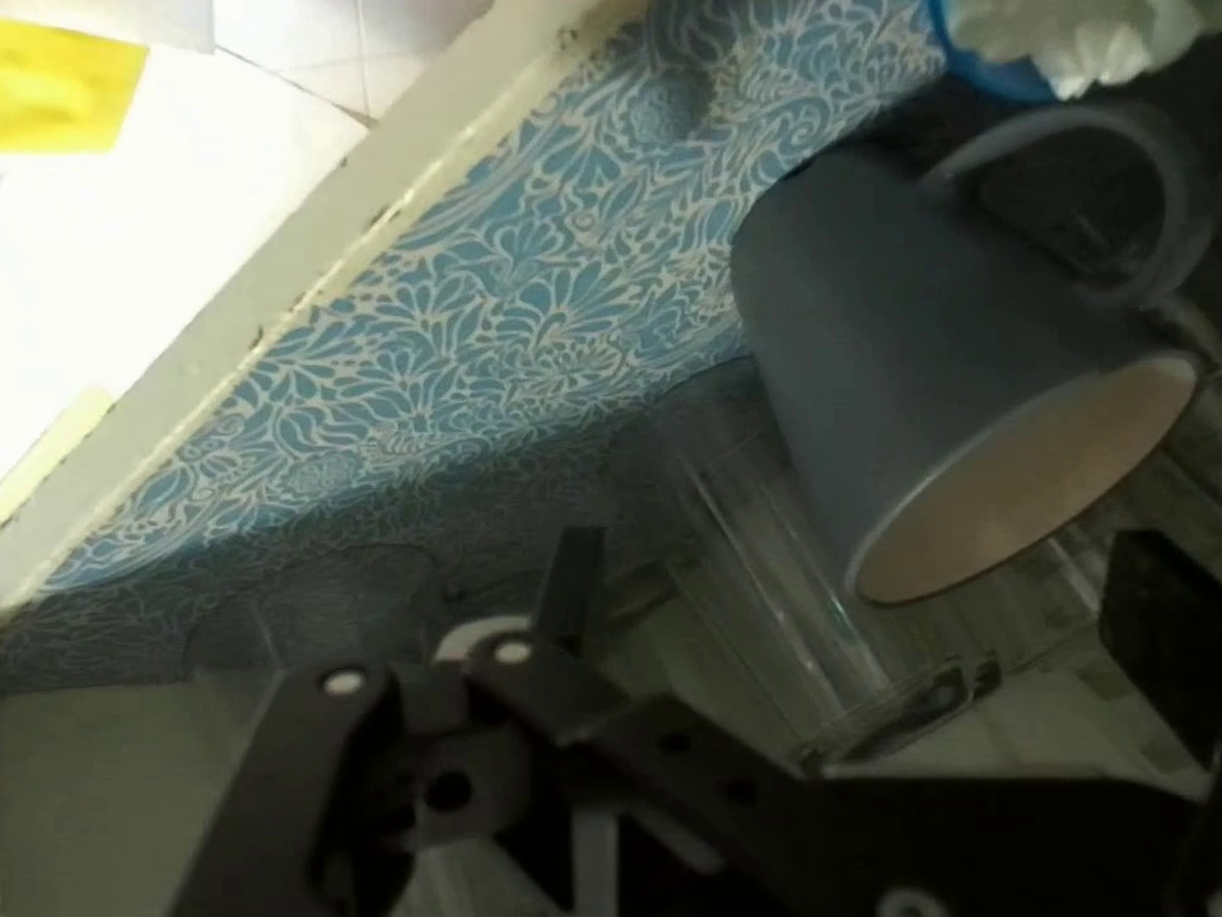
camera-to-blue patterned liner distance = 24.1 centimetres
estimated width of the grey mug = 10.1 centimetres
